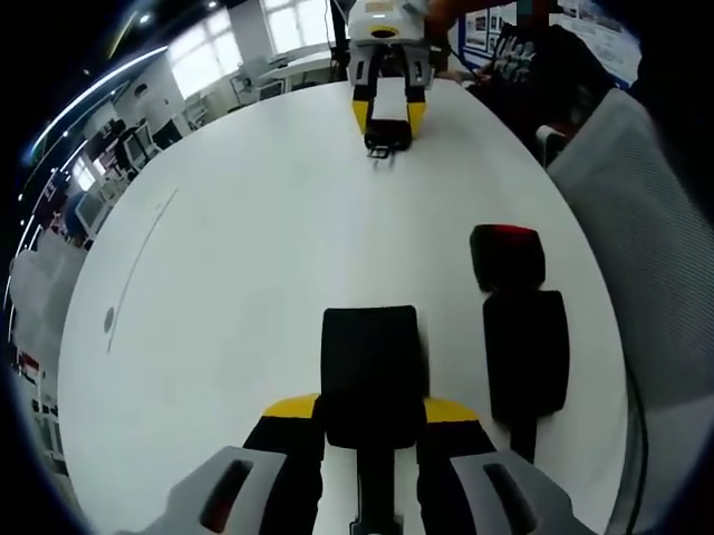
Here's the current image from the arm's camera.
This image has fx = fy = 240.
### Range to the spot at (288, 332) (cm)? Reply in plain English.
15.7 cm from the camera.

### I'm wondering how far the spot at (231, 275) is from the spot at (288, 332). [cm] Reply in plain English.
Somewhere around 8.2 cm.

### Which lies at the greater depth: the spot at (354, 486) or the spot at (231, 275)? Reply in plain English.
That's the spot at (231, 275).

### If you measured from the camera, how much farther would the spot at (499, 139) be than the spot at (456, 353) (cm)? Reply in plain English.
The spot at (499, 139) sits 11.5 cm further back.

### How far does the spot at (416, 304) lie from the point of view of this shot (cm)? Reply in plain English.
I'd say 15.8 cm.

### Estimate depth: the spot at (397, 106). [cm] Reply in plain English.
The spot at (397, 106) sits about 32.0 cm away.

